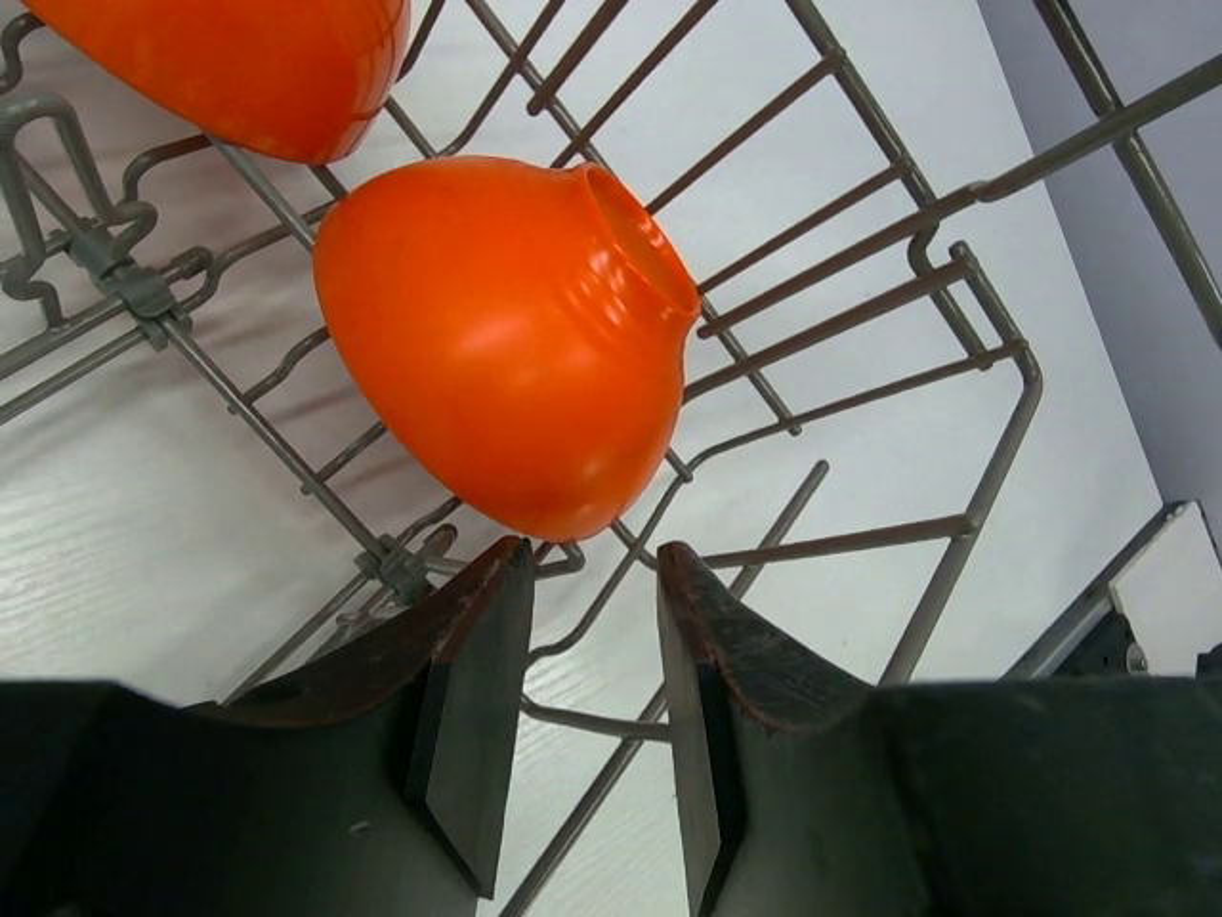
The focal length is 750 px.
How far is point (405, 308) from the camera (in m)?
0.157
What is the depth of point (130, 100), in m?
0.233
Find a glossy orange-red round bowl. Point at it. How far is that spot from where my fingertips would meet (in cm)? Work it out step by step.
Where the fingertips would meet: pixel (587, 551), depth ≈ 14.9 cm
Glossy orange-red round bowl: pixel (510, 306), depth ≈ 15.8 cm
Ahead = object depth − fingertip depth = 15.8 − 14.9 = 0.9 cm
Right of the fingertips ≈ -1.6 cm
Down from the fingertips ≈ -5.1 cm
Distance = √(ahead² + right² + down²) = √(0.9² + (-1.6)² + (-5.1)²) = 5.4 cm
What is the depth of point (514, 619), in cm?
13.8
